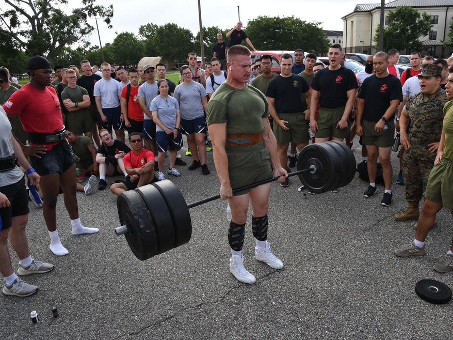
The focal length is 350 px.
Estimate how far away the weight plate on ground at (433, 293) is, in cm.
287.7
